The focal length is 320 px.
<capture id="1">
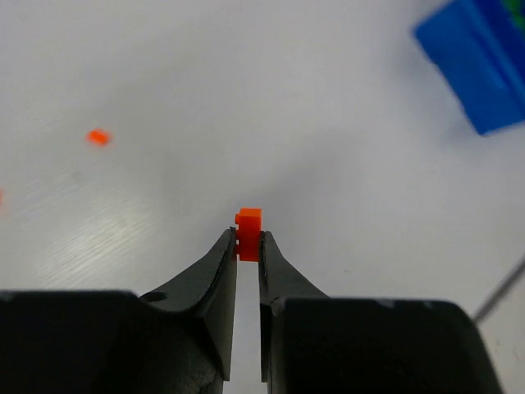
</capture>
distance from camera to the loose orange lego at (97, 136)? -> 33.8 cm
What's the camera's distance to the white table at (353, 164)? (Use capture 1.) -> 41.6 cm
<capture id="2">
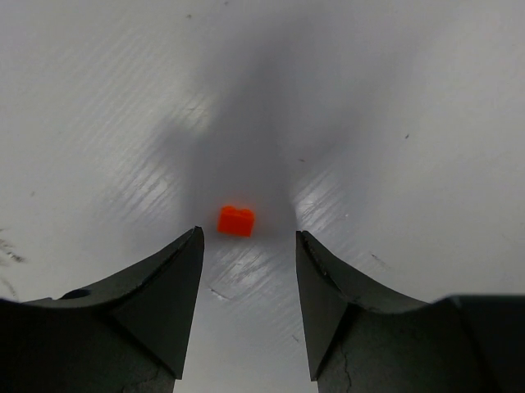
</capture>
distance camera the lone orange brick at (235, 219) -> 15.0 cm
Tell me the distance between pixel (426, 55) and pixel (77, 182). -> 16.5 cm
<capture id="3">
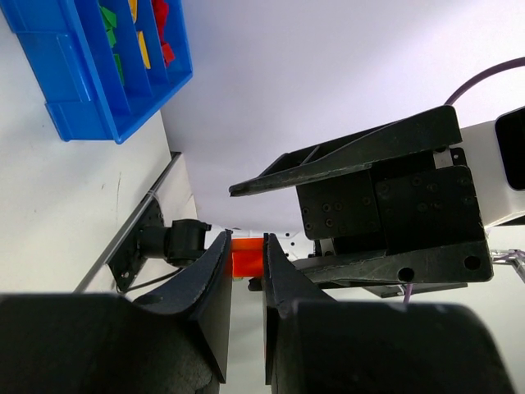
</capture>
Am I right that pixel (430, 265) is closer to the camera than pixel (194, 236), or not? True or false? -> true
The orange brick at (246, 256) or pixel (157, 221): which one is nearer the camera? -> the orange brick at (246, 256)
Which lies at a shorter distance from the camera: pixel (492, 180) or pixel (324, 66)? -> pixel (492, 180)
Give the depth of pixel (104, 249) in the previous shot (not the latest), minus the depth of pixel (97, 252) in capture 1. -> -16.8 cm
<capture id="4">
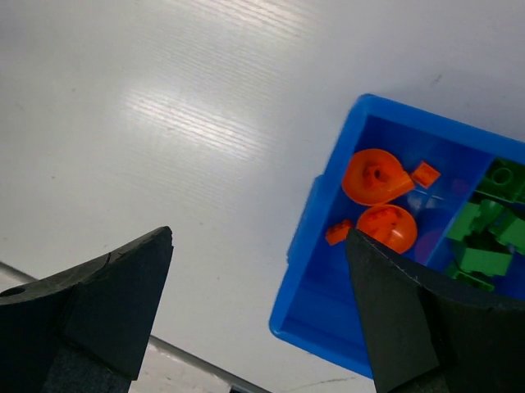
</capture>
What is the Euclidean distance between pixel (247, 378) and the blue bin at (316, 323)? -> 20.3 cm
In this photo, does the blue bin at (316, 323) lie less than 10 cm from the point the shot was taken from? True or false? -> false
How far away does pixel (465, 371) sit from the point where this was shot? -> 6.2 cm
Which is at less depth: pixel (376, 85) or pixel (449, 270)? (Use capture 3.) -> pixel (449, 270)
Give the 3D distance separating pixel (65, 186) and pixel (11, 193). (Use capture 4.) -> 8.6 cm
